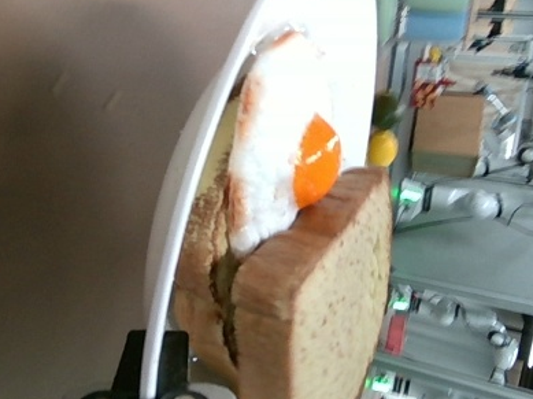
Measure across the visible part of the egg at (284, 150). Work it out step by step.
Physical size ≈ 6.4 cm
Edges: (284, 34), (284, 229)
Size in the image = 229 − 34 = 195 px
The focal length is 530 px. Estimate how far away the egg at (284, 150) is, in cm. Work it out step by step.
Distance from the camera = focal length × physical size ÷ size in the image = 530 × 6.4 ÷ 195 = 17.4 cm
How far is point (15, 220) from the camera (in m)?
0.21
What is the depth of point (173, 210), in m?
0.12
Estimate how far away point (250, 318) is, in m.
0.15
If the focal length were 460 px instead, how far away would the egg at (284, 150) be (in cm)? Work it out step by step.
Distance from the camera = focal length × physical size ÷ size in the image = 460 × 6.4 ÷ 195 = 15.1 cm
